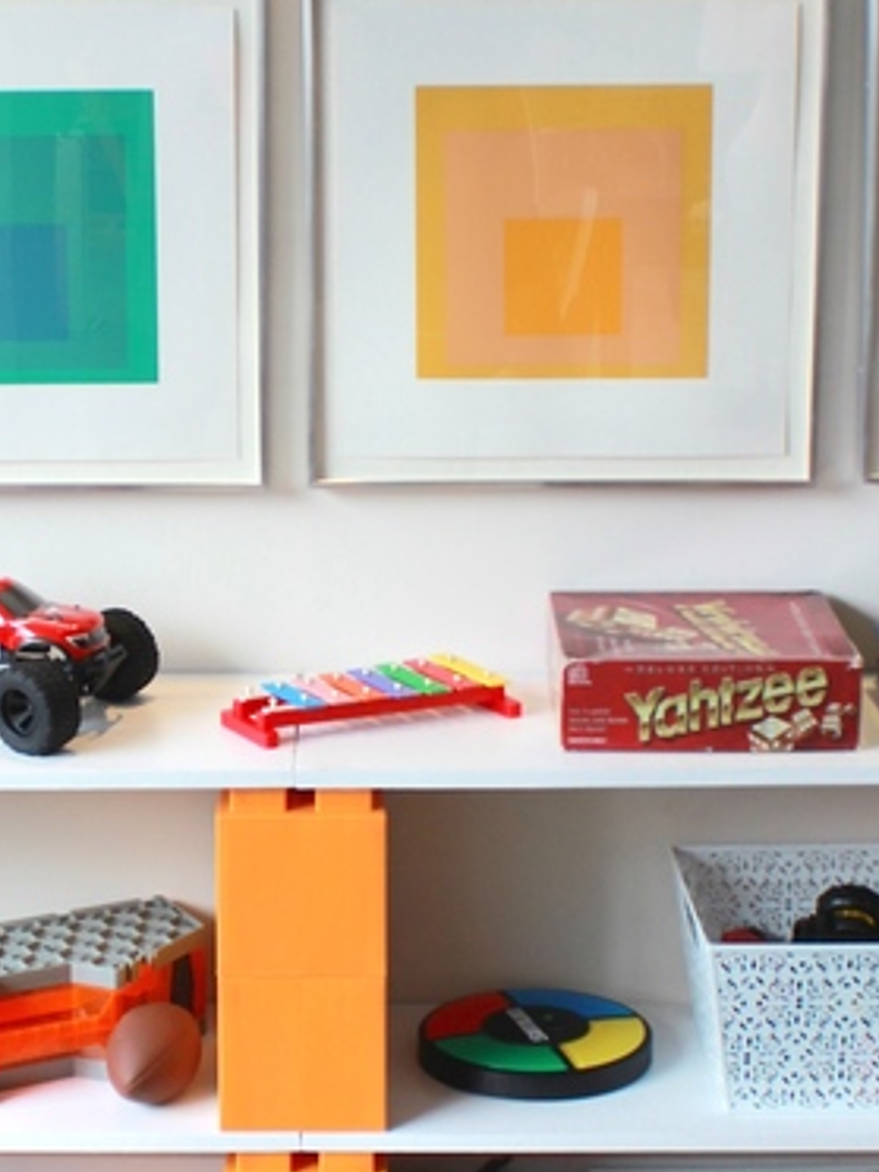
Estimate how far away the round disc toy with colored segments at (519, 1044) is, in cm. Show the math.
Endpoints: (417, 1044), (651, 1044)
True size ≈ 23.6 cm
Apparent size = 651 − 417 = 234 px
Focal length ≈ 2300 px
Depth = focal length × true size ÷ apparent size = 2300 × 23.6 ÷ 234 = 232.0 cm
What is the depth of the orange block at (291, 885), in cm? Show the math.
Endpoints: (298, 792), (298, 976)
True size ≈ 17.2 cm
Apparent size = 976 − 792 = 184 px
Depth = focal length × true size ÷ apparent size = 2300 × 17.2 ÷ 184 = 215.0 cm
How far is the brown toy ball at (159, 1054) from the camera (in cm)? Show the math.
Endpoints: (153, 1002), (154, 1107)
True size ≈ 10.2 cm
Apparent size = √((154 − 153)² + (1107 − 1002)²) = 105 px
Depth = focal length × true size ÷ apparent size = 2300 × 10.2 ÷ 105 = 223.4 cm
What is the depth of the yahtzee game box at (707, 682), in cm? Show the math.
Endpoints: (560, 672), (862, 672)
True size ≈ 28.2 cm
Apparent size = 862 − 560 = 302 px
Depth = focal length × true size ÷ apparent size = 2300 × 28.2 ÷ 302 = 214.8 cm
